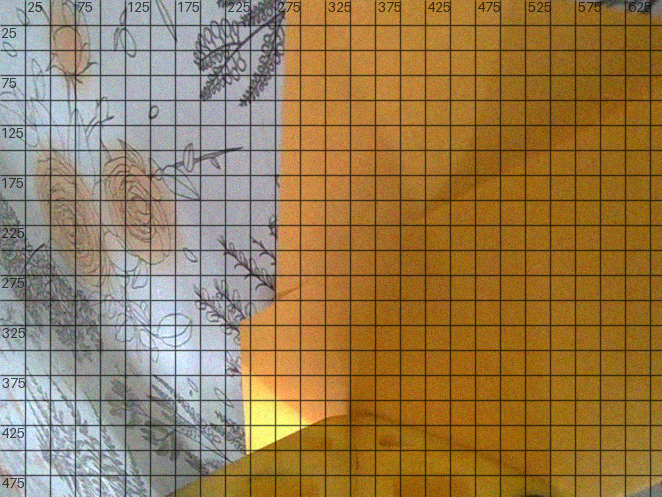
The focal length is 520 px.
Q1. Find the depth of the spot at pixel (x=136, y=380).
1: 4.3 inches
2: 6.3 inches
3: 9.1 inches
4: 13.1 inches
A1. 2

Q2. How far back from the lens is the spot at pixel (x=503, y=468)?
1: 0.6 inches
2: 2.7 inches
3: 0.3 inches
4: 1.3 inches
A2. 2

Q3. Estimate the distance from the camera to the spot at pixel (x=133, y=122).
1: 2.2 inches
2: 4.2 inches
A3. 2

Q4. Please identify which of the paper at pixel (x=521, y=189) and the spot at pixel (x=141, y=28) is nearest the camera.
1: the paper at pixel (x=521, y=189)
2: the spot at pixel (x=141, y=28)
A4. 1

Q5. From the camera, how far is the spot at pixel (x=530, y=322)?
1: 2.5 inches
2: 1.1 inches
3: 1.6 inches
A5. 1

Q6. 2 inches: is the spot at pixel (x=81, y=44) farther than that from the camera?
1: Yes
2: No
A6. 1

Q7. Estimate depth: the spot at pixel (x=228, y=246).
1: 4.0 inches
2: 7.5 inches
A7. 1

